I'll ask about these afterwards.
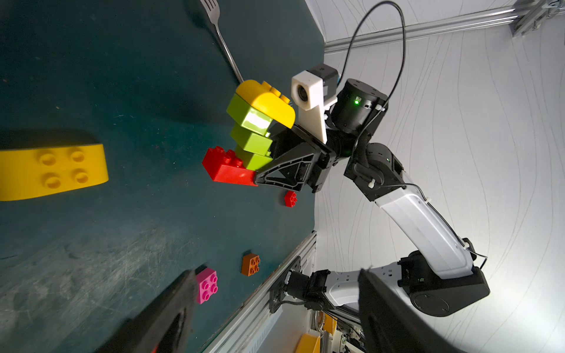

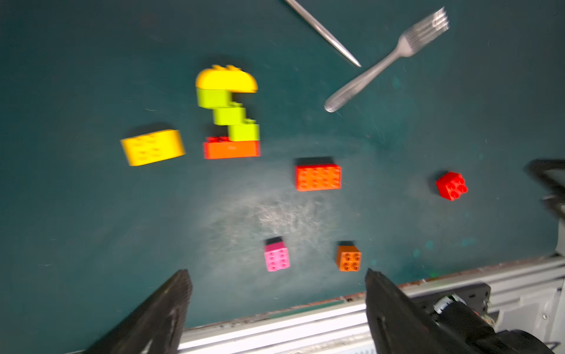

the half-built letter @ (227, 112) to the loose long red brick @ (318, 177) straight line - 14.9 cm
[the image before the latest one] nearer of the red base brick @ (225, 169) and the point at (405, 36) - the red base brick @ (225, 169)
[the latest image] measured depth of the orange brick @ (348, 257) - 32.3 cm
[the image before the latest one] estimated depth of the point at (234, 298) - 38.9 cm
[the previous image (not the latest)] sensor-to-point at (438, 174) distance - 67.0 cm
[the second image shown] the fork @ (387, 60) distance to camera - 28.8 cm
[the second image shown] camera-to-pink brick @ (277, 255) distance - 30.3 cm
